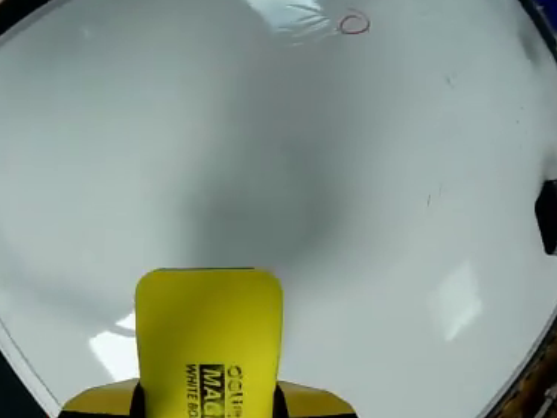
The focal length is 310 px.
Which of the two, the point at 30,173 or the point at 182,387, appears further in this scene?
the point at 30,173

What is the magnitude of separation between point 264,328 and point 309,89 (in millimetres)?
179

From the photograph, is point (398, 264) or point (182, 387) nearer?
point (182, 387)

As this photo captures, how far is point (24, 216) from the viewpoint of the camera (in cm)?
16.2

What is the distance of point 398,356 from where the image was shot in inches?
8.67

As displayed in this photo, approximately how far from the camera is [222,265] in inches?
7.57

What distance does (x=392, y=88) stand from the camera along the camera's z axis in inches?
9.37

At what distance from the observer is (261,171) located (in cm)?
20.4

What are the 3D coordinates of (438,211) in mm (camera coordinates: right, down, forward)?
(135, -2, 238)

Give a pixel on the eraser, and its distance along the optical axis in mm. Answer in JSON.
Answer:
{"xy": [210, 333], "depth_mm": 87}

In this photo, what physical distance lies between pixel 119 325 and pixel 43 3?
0.924ft

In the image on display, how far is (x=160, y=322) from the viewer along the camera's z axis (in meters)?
0.085

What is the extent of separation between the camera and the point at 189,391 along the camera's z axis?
0.082 meters

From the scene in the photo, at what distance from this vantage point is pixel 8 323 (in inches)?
5.90

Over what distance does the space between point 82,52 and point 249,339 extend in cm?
22.7

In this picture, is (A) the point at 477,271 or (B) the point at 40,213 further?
(A) the point at 477,271

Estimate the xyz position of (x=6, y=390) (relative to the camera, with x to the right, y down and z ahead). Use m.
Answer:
(-0.203, 0.137, 0.142)

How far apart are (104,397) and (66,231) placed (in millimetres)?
139
